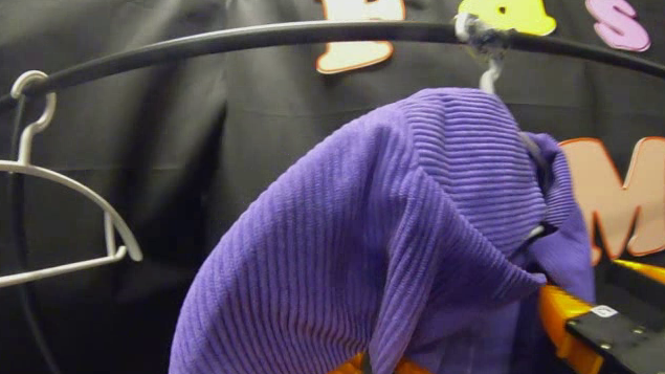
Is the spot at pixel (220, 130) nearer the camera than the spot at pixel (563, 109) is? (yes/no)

no

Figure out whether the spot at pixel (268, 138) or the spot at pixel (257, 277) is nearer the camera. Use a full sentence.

When the spot at pixel (257, 277) and the spot at pixel (268, 138) are compared by distance to the camera, the closer is the spot at pixel (257, 277).

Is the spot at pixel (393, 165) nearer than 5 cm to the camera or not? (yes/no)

no

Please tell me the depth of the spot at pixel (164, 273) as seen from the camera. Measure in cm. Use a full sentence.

The scene depth at the spot at pixel (164, 273) is 54.9 cm.

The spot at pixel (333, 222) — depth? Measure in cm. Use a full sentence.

In camera coordinates, the spot at pixel (333, 222) has a depth of 11.9 cm.

